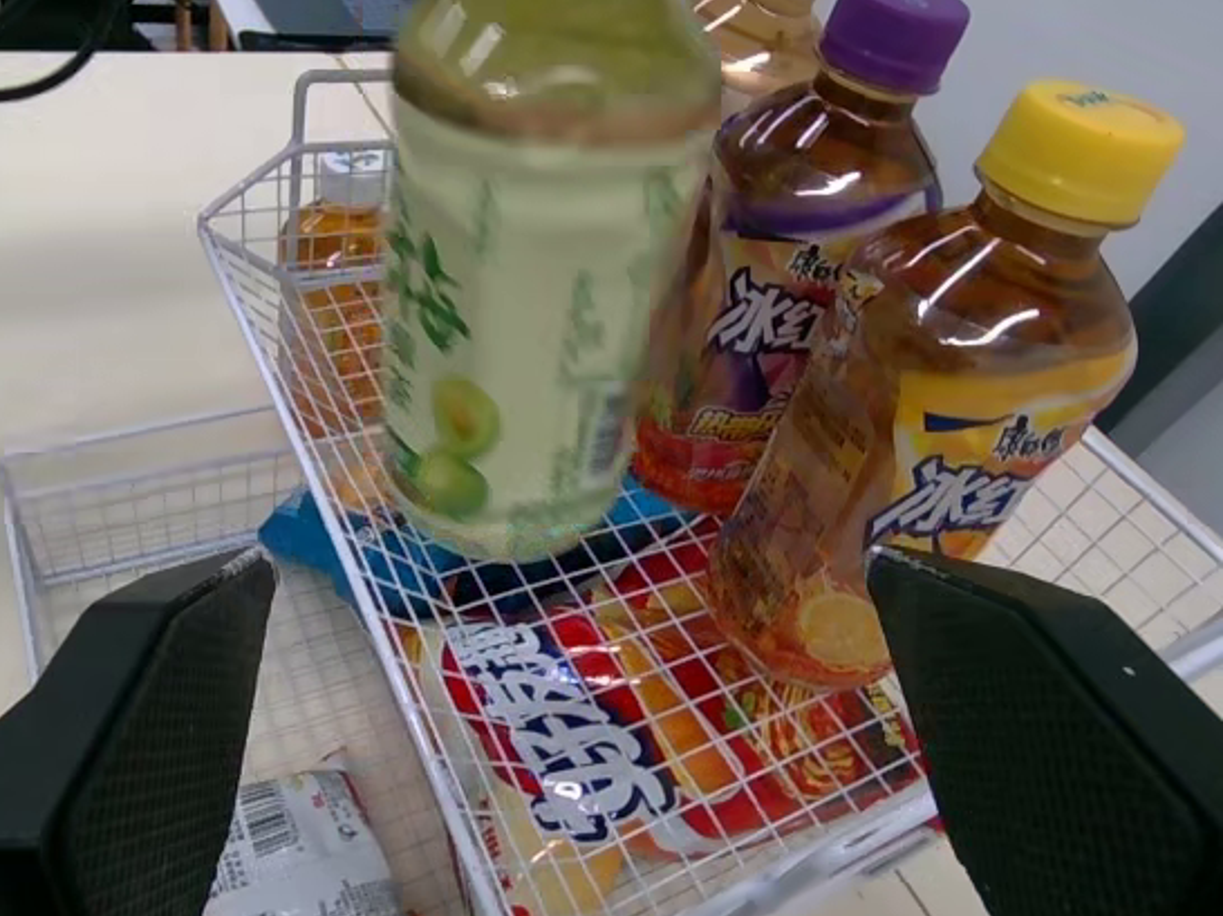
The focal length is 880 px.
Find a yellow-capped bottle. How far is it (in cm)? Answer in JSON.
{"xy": [955, 397], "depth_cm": 19.3}
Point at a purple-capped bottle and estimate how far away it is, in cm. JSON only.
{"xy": [811, 285], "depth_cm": 23.9}
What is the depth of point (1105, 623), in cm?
7.3
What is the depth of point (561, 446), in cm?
20.6
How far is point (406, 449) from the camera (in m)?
0.22
